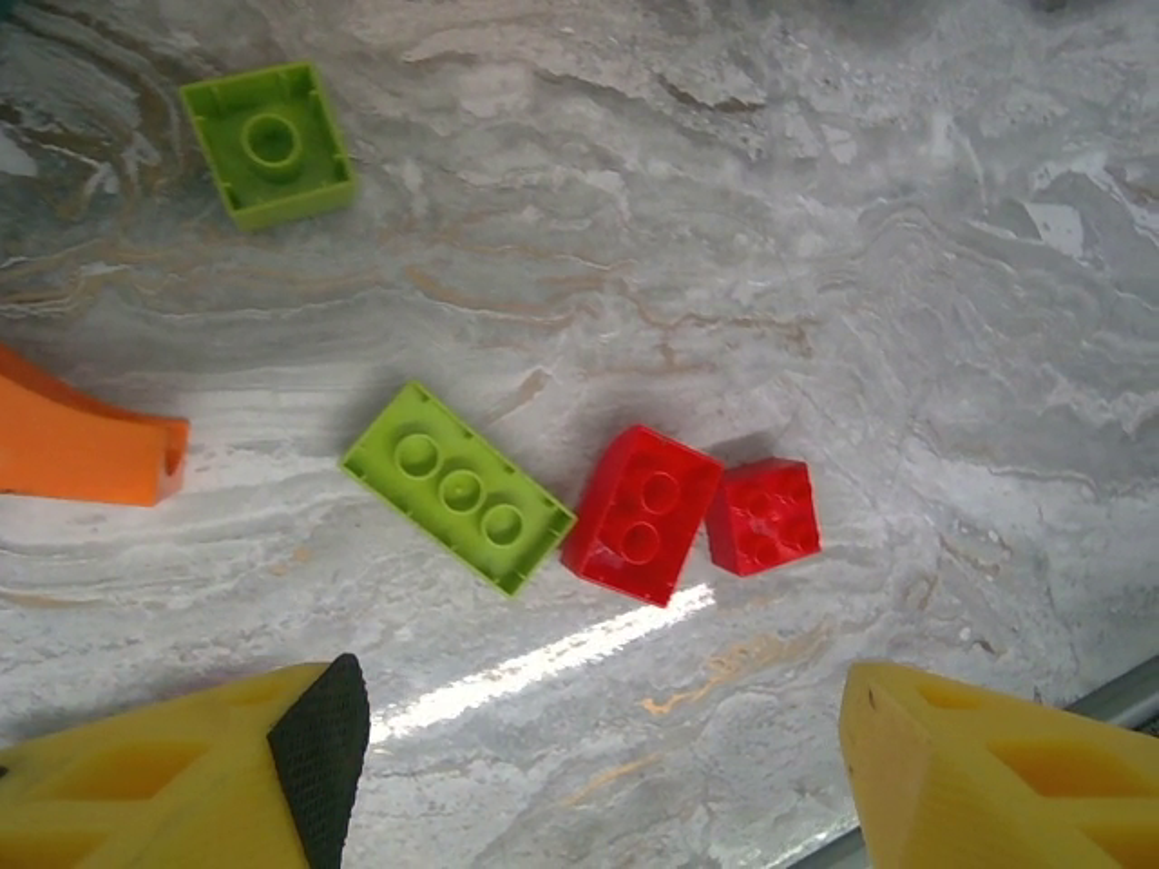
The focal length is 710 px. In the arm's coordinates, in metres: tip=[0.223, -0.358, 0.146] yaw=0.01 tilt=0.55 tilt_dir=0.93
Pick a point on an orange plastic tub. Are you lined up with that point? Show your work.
Orange plastic tub: at (71, 444)
Where the gripper would land: (451, 551)
Offset right in the picture ≈ -0.088 m
Offset up in the picture ≈ 0.033 m
Picture right, in the arm's axes = (cos(yaw), sin(yaw)) = (cos(0.01), sin(0.01)) = (1.000, 0.010)
Picture up, in the arm's axes = (-sin(yaw), cos(yaw)) = (-0.010, 1.000)
Move = offset right × picture right + offset up × picture up = -0.088 × (1.000, 0.010) + 0.033 × (-0.010, 1.000) = (-0.088, 0.032) m
Target = tip + move = (0.223, -0.358) + (-0.088, 0.032) = (0.135, -0.326) m
Distance to move = √((-0.088)² + 0.032²) = 0.094 m
Lined up (within 0.02 m)? 0.094 ≥ 0.02, so no
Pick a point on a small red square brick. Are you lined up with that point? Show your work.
Small red square brick: at (765, 516)
Where the gripper would land: (451, 551)
Offset right in the picture ≈ 0.097 m
Offset up in the picture ≈ 0.007 m
Picture right, in the arm's axes = (cos(yaw), sin(yaw)) = (cos(0.01), sin(0.01)) = (1.000, 0.010)
Picture up, in the arm's axes = (-sin(yaw), cos(yaw)) = (-0.010, 1.000)
Move = offset right × picture right + offset up × picture up = 0.097 × (1.000, 0.010) + 0.007 × (-0.010, 1.000) = (0.097, 0.008) m
Target = tip + move = (0.223, -0.358) + (0.097, 0.008) = (0.320, -0.350) m
Distance to move = √(0.097² + 0.008²) = 0.097 m
Lined up (within 0.02 m)? 0.097 ≥ 0.02, so no
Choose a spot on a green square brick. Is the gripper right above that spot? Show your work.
Green square brick: at (268, 143)
Where the gripper would land: (451, 551)
Offset right in the picture ≈ -0.048 m
Offset up in the picture ≈ 0.107 m
Picture right, in the arm's axes = (cos(yaw), sin(yaw)) = (cos(0.01), sin(0.01)) = (1.000, 0.010)
Picture up, in the arm's axes = (-sin(yaw), cos(yaw)) = (-0.010, 1.000)
Move = offset right × picture right + offset up × picture up = -0.048 × (1.000, 0.010) + 0.107 × (-0.010, 1.000) = (-0.049, 0.107) m
Target = tip + move = (0.223, -0.358) + (-0.049, 0.107) = (0.174, -0.251) m
Distance to move = √((-0.049)² + 0.107²) = 0.118 m
Lined up (within 0.02 m)? 0.118 ≥ 0.02, so no
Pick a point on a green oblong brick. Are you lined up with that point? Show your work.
Green oblong brick: at (455, 486)
Where the gripper would land: (451, 551)
Offset right in the picture ≈ 0.001 m
Offset up in the picture ≈ 0.019 m
Picture right, in the arm's axes = (cos(yaw), sin(yaw)) = (cos(0.01), sin(0.01)) = (1.000, 0.010)
Picture up, in the arm's axes = (-sin(yaw), cos(yaw)) = (-0.010, 1.000)
Move = offset right × picture right + offset up × picture up = 0.001 × (1.000, 0.010) + 0.019 × (-0.010, 1.000) = (0.001, 0.019) m
Target = tip + move = (0.223, -0.358) + (0.001, 0.019) = (0.224, -0.339) m
Distance to move = √(0.001² + 0.019²) = 0.019 m
Lined up (within 0.02 m)? 0.019 < 0.02, so yes
